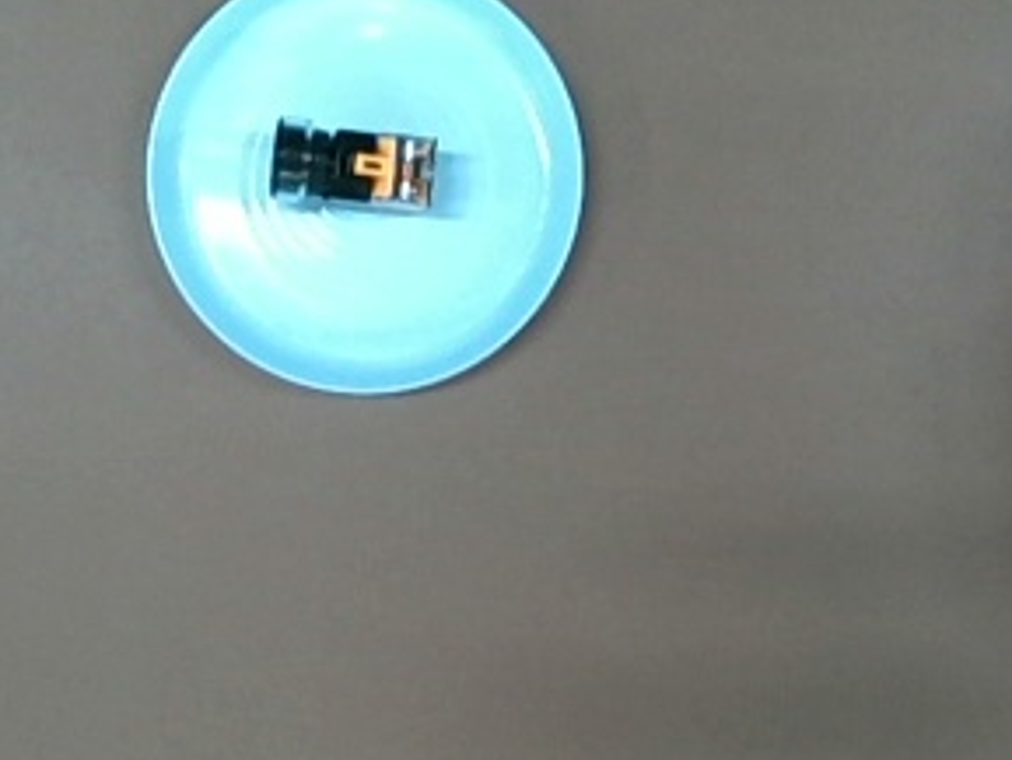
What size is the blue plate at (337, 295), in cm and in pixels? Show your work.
Real size ≈ 18.6 cm
Edges: (211, 19), (521, 328)
Size in the image = √((521 - 211)² + (328 - 19)²) = 438 px
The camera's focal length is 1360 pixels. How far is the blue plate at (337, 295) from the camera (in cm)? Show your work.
Depth = focal length · real size / size in the image = 1360 · 18.6 / 438 = 57.8 cm
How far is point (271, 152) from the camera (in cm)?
59.0
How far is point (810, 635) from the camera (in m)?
0.608
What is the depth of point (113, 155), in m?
0.593
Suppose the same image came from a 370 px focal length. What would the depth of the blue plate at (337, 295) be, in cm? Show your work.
Depth = focal length · real size / size in the image = 370 · 18.6 / 438 = 15.7 cm
